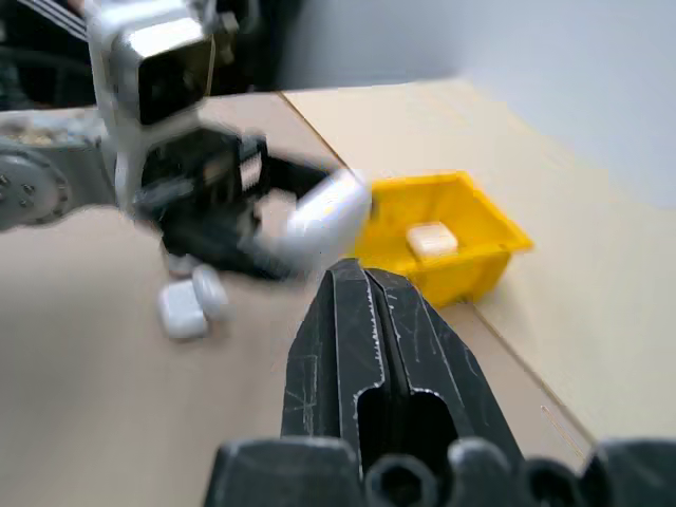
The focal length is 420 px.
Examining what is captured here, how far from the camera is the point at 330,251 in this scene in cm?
18.1

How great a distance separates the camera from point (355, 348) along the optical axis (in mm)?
63

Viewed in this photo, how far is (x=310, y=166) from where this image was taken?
231 millimetres

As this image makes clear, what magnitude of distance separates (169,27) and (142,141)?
52 millimetres

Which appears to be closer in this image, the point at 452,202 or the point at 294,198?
the point at 294,198

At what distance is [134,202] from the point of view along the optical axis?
20.6 cm

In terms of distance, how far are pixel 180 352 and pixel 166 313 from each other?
3.5 cm

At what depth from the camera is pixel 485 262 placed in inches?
14.93

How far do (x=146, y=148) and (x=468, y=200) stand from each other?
331mm

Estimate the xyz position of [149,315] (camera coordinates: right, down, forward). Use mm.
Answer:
(-153, 52, 347)

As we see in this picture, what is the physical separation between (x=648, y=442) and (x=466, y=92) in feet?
3.035

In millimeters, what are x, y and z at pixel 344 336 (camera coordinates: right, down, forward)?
(2, 13, 65)

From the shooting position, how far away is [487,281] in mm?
410

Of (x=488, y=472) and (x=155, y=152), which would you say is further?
(x=155, y=152)

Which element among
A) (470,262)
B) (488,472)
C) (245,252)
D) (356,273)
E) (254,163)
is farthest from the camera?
(470,262)

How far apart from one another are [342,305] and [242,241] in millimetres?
123

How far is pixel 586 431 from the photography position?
0.354m

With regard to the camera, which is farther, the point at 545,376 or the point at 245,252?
the point at 545,376

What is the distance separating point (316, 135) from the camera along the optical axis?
0.650 meters

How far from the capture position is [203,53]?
7.29 inches

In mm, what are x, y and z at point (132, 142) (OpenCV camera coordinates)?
(-94, -52, 195)

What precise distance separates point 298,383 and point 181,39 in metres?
0.165

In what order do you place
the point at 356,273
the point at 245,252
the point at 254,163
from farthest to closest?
1. the point at 254,163
2. the point at 245,252
3. the point at 356,273
